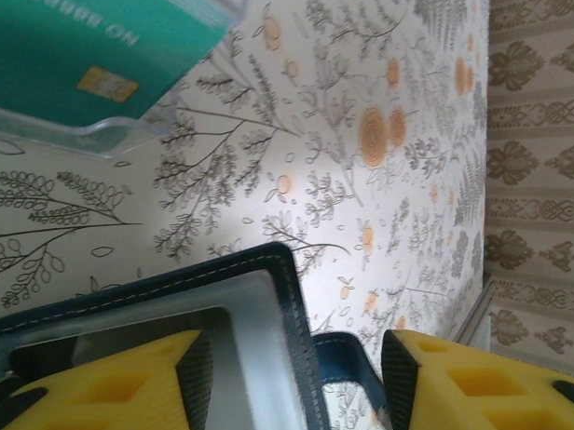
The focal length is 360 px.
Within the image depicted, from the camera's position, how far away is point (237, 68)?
146mm

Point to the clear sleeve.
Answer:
(111, 139)

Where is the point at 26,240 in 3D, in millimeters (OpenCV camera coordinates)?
(-68, 7, 95)

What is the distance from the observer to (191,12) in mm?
69

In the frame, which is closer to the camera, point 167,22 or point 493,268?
point 167,22

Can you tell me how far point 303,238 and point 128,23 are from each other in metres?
0.135

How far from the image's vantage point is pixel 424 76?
30.4cm

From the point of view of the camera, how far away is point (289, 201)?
0.177m

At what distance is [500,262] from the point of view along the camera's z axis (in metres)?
0.581

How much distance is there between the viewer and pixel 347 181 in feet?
0.714

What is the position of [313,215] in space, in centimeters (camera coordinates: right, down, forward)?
(1.4, 0.0, 19.3)

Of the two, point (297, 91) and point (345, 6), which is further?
point (345, 6)

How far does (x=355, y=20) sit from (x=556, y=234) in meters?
0.494

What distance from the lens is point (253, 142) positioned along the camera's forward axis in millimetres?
155

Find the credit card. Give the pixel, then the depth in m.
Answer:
(83,46), 0.070 m

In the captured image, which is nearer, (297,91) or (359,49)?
(297,91)

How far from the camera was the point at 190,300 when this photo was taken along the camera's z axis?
93 mm

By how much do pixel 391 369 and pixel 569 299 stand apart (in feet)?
1.973

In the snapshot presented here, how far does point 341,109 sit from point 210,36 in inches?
5.61
